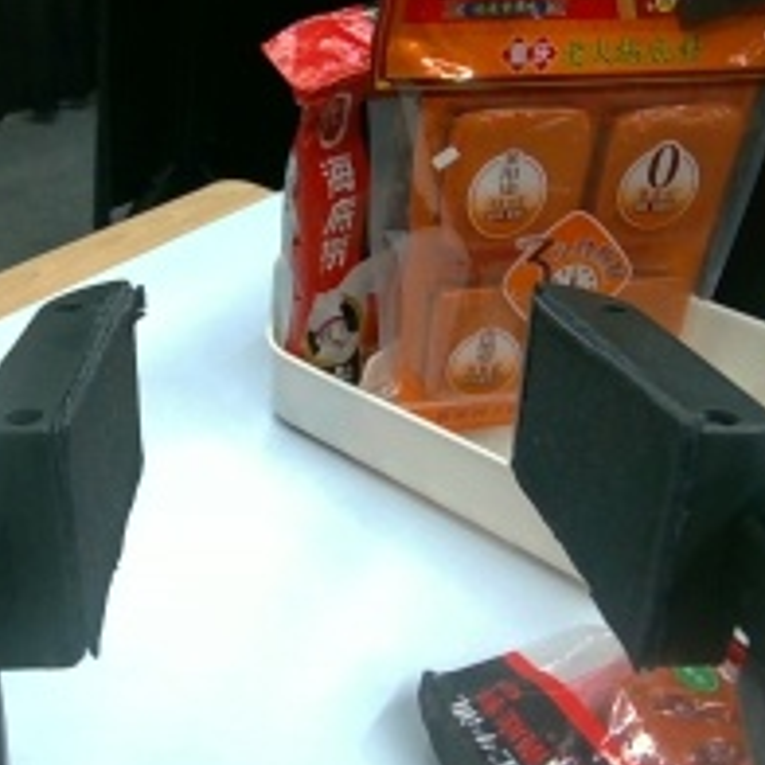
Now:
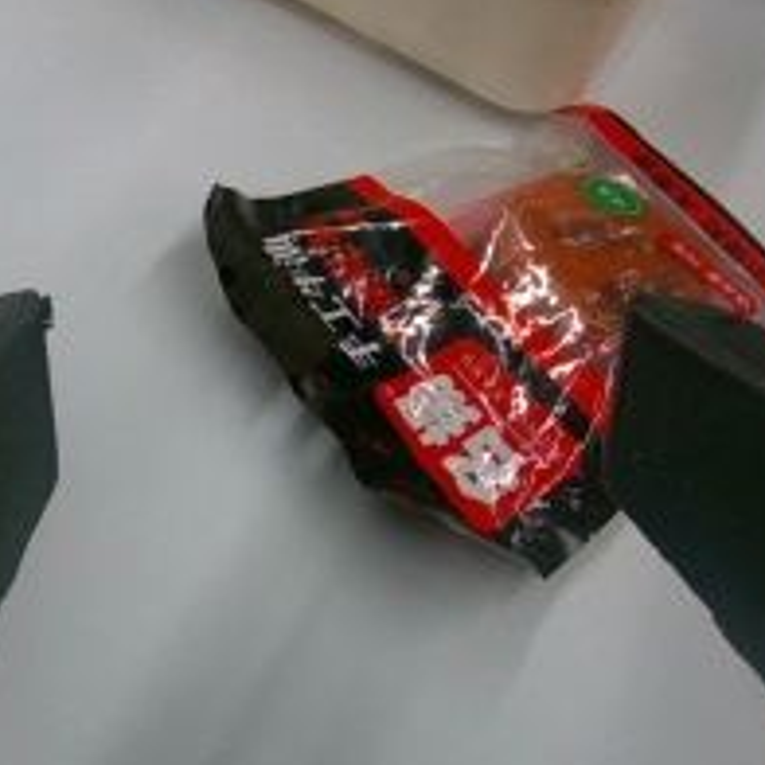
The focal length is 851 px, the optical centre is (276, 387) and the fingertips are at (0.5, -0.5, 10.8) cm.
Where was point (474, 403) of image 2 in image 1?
out of view
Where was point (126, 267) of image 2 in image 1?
[359, 722]
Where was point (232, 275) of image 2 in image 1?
[438, 737]
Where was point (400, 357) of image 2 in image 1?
out of view
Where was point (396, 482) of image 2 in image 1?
out of view
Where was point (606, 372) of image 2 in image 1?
out of view
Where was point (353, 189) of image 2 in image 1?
[507, 663]
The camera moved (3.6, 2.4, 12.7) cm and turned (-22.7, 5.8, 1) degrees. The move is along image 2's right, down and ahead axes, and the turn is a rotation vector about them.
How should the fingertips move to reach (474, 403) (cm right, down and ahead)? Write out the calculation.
Same point in image 1: out of view, so can't triangulate
Depth ≈ 19.8 cm
Right of the camera = (x − centre x) × depth ÷ focal length = (474 − 276) × 19.8 ÷ 851 = 4.6 cm
Down from the camera = (y − centre y) × depth ÷ focal length = (403 − 387) × 19.8 ÷ 851 = 0.4 cm
Offset = (right, down, depth) − fingertips = (4.6, 0.4, 19.8) − (0.5, -0.5, 10.8) = (4.1, 0.9, 9.0) cm
Between the fingers? no
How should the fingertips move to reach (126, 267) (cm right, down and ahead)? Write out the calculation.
Same point in image 1: (359, 722)
Lens distortion: small
With the camera's turn undone = (359, 722) rotated by (22.7, -5.8, -1) degrees = (271, 367)
Shift in x = 271 − 126 = 145 px
Pixels from centre = 271 − 276 = -5 px
Depth = (focal length × move right − pixels from centre × move ahead) ÷ shift = (851 × 3.6 − (-5) × 12.7) ÷ 145 = (3063.6 − (-63.5)) ÷ 145 = 3127.1 ÷ 145 = 21.6 cm
Right of the camera = (x − centre x) × depth ÷ focal length = (126 − 276) × 21.6 ÷ 851 = -3.8 cm
Down from the camera = (y − centre y) × depth ÷ focal length = (267 − 387) × 21.6 ÷ 851 = -3.0 cm
Offset = (right, down, depth) − fingertips = (-3.8, -3.0, 21.6) − (0.5, -0.5, 10.8) = (-4.3, -2.5, 10.8) cm
Between the fingers? no
